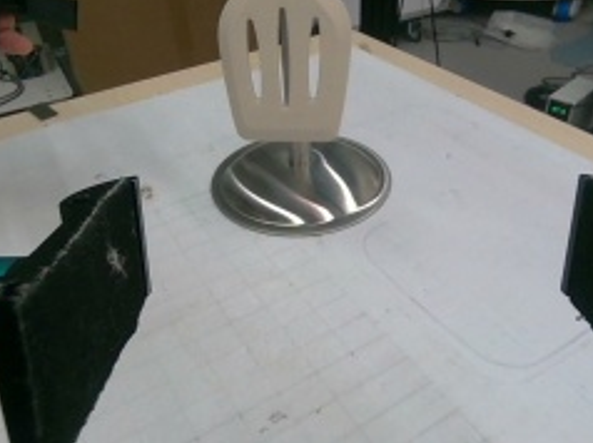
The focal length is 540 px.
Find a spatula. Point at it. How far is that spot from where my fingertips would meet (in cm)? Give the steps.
Where the fingertips would meet: at (341, 217), depth ≈ 11.2 cm
Spatula: at (282, 6), depth ≈ 31.8 cm
Forward = object depth − fingertip depth = 31.8 − 11.2 = 20.6 cm
Right of the fingertips ≈ -1.8 cm
Down from the fingertips ≈ -11.2 cm
Distance = √(forward² + right² + down²) = √(20.6² + (-1.8)² + (-11.2)²) = 23.5 cm
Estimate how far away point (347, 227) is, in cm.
39.7
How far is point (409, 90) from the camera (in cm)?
58.9
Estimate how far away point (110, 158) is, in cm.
49.8
